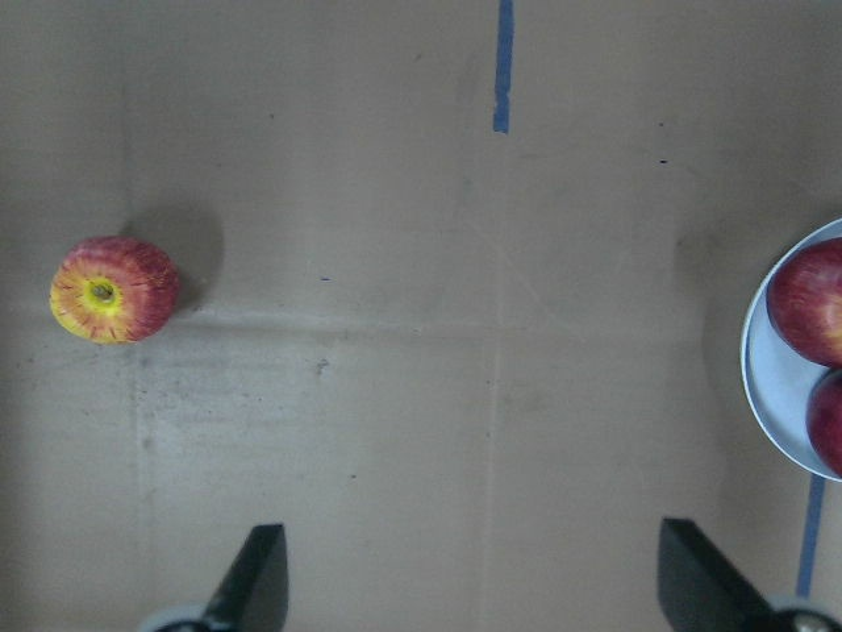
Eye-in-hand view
Prompt: To back off from the apple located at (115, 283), should the gripper head left or right in the camera's view?
1) right 2) left
Response: 1

Prompt: Tapping the apple on its right edge sends it which way, away from the centre or toward the centre of the image?
1) toward the centre 2) away from the centre
Response: 2

Prompt: Once the photo is flipped left to right, which side of the frame holds the plate located at (779, 381), right or left?
1) right 2) left
Response: 2

